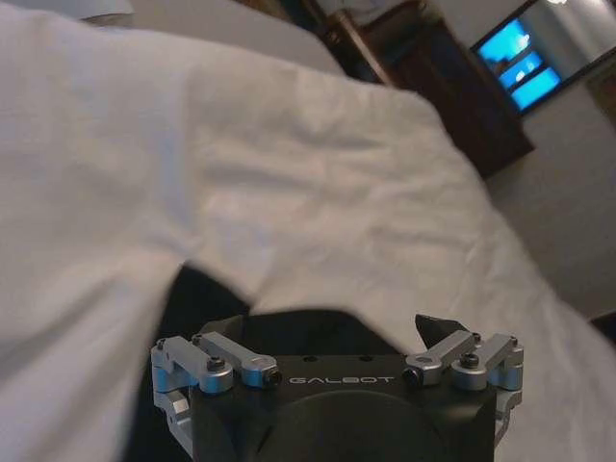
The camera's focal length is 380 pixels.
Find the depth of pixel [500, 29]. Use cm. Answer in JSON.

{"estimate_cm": 282.3}

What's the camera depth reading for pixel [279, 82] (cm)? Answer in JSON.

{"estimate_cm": 48.2}

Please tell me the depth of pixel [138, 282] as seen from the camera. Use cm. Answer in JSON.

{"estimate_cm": 24.5}

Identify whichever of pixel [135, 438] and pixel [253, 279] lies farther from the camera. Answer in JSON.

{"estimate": "pixel [253, 279]"}

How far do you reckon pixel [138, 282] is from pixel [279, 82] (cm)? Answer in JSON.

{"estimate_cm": 33.5}

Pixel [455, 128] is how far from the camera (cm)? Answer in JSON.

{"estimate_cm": 276.2}

